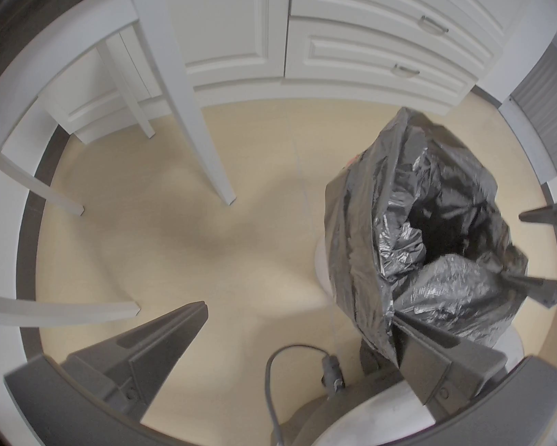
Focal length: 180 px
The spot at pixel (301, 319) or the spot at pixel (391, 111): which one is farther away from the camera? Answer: The spot at pixel (391, 111).
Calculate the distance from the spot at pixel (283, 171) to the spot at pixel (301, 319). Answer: About 331 mm.
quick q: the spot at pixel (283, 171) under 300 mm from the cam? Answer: No.
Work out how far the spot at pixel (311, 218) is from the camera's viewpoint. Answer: About 385 mm.
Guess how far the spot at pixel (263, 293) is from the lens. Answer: About 335 mm.
